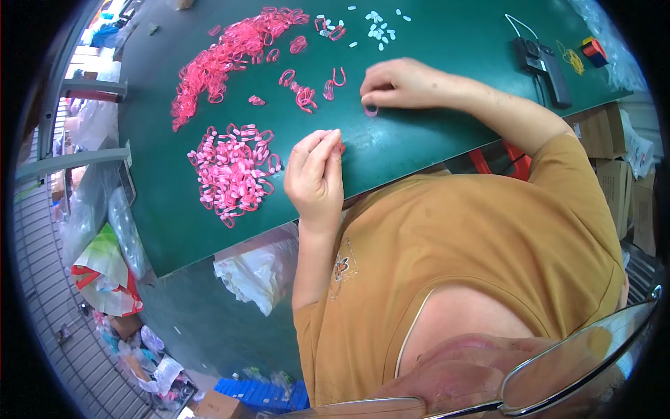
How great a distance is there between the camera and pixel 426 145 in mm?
325

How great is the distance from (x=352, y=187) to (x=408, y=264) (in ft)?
0.610

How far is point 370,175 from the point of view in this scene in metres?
0.350

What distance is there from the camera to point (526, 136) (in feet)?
0.679

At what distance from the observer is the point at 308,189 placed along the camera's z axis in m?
0.246

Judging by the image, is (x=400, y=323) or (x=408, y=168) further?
(x=408, y=168)

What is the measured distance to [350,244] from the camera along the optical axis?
0.993ft

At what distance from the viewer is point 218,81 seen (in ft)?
1.105

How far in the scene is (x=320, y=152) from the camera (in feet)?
0.786

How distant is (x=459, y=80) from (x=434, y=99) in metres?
0.052

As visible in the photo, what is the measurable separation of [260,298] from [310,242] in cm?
60.9

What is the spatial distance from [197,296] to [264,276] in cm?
157.6

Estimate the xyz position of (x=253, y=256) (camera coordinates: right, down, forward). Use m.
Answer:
(-0.389, 0.191, 0.859)

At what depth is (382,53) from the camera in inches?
11.71

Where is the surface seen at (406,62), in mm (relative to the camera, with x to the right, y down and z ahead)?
(83, -197, 224)

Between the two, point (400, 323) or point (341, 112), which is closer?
point (400, 323)

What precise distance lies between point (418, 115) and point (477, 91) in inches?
4.92

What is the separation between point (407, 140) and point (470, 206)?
0.166m

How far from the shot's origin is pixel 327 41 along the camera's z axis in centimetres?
30.7

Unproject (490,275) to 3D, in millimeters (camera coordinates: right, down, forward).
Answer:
(126, 54, 147)
